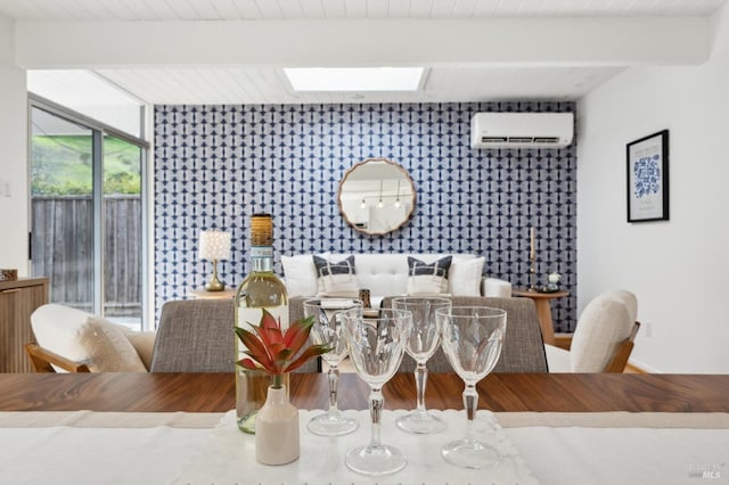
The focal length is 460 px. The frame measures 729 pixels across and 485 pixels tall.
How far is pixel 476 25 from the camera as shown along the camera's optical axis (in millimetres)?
3148

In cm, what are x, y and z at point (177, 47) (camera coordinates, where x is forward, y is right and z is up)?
(317, -130, 136)

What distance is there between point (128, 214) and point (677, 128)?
4951mm

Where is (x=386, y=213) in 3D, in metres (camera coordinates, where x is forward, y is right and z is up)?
(5.04, 0.25, 0.32)

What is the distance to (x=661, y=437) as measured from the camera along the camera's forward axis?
2.14ft

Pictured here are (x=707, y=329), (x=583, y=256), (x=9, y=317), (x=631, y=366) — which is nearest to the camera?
(x=9, y=317)

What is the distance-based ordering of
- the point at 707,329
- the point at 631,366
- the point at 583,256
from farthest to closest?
1. the point at 583,256
2. the point at 631,366
3. the point at 707,329

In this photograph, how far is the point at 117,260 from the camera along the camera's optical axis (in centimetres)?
453

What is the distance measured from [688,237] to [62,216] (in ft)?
15.5

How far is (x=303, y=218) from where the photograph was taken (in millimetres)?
5070

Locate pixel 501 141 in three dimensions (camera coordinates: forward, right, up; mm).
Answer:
(4789, 1441, 1058)

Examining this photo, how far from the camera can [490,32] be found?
3146mm

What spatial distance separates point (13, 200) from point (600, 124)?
196 inches

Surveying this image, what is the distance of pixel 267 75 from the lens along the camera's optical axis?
4113mm

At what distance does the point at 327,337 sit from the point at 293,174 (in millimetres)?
4563

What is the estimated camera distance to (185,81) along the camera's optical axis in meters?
4.24

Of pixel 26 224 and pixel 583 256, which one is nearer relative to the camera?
pixel 26 224

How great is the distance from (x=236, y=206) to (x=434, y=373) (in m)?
4.44

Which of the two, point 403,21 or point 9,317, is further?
point 403,21

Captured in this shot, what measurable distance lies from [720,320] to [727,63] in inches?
65.2

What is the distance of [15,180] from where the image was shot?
3094 mm

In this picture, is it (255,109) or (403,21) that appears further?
(255,109)

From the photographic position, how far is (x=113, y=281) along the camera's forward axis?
4.47m
